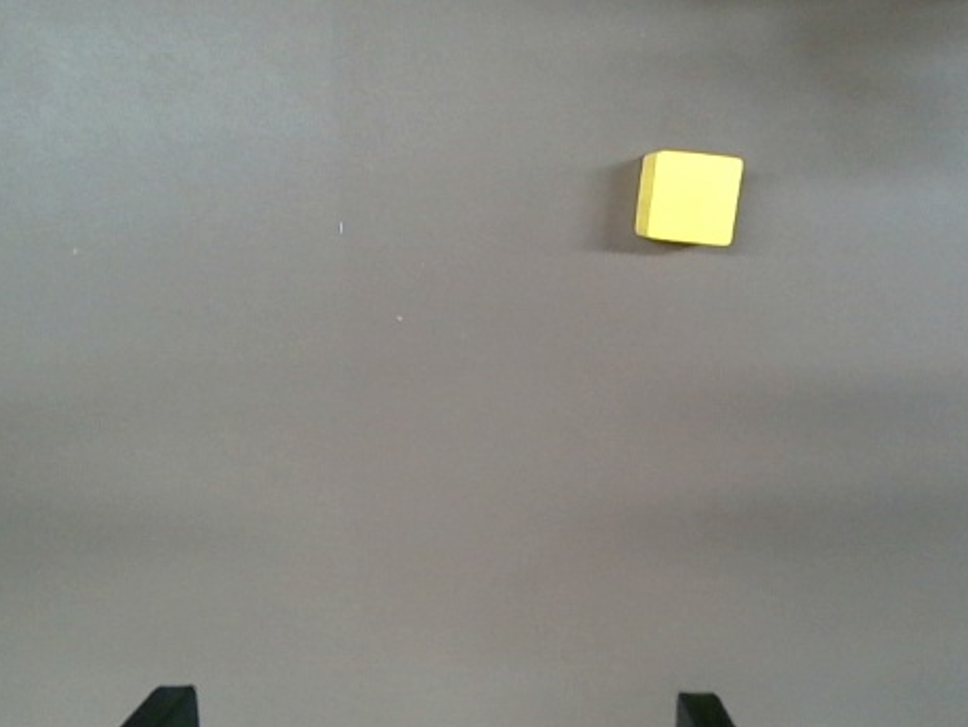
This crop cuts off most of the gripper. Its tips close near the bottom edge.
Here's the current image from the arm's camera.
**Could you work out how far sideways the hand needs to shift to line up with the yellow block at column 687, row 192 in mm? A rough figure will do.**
Right: 121 millimeters

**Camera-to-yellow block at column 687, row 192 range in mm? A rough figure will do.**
460 millimeters

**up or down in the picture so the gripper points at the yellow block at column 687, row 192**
Up

